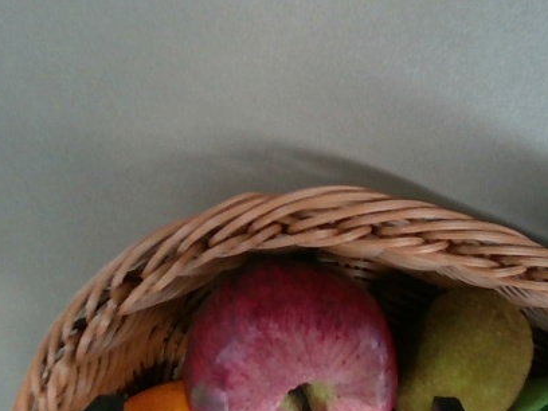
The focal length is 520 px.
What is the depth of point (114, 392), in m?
0.23
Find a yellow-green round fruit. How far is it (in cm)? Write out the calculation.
Location: (472, 348)
Edges: (419, 330), (510, 406)
Apparent size = sqrt((510 - 419)**2 + (406 - 330)**2) = 119 px
Physical size ~ 4.4 cm
Depth = focal length * physical size / apparent size = 520 * 4.4 / 119 = 19.2 cm
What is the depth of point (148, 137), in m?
0.22
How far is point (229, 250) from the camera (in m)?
0.17
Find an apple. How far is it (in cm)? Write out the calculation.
Location: (289, 378)
Edges: (191, 408), (382, 312)
Apparent size = sqrt((382 - 191)**2 + (408 - 312)**2) = 214 px
Physical size ~ 7.0 cm
Depth = focal length * physical size / apparent size = 520 * 7.0 / 214 = 17.0 cm
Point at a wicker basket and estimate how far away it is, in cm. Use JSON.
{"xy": [116, 341], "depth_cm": 20.2}
